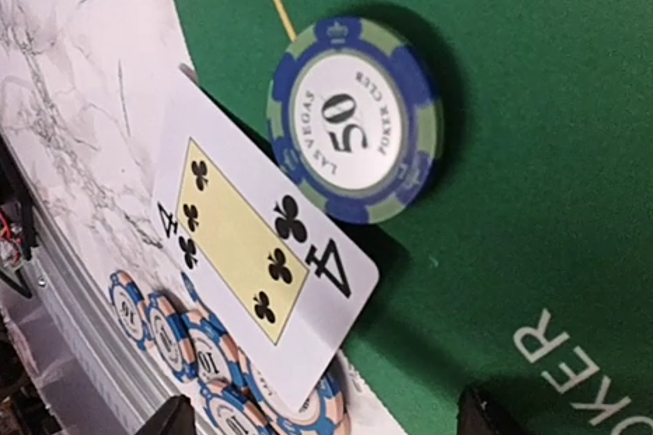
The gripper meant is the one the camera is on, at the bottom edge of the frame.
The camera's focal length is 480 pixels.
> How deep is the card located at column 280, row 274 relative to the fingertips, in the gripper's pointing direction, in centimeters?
3.5
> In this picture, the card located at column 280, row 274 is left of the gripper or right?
left
